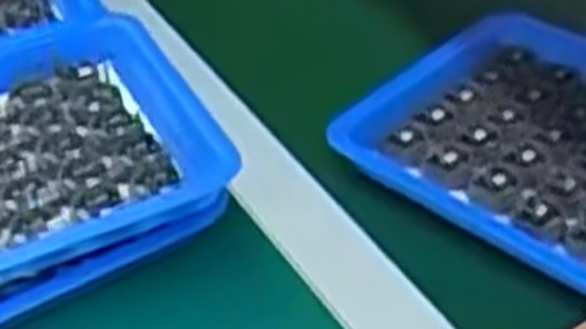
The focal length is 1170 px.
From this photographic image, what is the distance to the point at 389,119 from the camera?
0.64m

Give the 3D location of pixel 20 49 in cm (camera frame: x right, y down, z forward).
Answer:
(-14.8, -6.2, 62.7)

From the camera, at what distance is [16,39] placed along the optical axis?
0.63 meters

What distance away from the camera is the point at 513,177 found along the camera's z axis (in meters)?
0.60

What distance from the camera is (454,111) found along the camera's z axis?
647 millimetres

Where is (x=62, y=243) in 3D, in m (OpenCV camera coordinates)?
(-0.101, 0.035, 0.513)

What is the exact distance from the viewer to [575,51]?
26.81 inches

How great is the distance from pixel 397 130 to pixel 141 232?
0.550ft

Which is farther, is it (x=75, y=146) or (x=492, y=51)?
(x=492, y=51)

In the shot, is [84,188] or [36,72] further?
[36,72]

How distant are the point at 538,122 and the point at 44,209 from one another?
0.27m

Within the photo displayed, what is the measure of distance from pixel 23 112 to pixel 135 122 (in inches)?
2.49

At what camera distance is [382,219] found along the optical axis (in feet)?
2.28

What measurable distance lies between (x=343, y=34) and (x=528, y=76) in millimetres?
1009

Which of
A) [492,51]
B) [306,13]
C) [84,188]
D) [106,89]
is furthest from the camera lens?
[306,13]

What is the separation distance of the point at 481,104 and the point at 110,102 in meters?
0.21

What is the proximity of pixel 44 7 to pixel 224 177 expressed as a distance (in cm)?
18.7

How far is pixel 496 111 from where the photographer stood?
25.29 inches

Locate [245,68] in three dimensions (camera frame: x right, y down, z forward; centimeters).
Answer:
(-6.5, -13.0, 158.2)

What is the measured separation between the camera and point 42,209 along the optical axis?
1.770ft

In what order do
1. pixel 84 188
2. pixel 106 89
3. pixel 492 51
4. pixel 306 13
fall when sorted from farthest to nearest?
1. pixel 306 13
2. pixel 492 51
3. pixel 106 89
4. pixel 84 188

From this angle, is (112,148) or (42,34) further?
(42,34)

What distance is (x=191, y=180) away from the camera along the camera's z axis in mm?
539
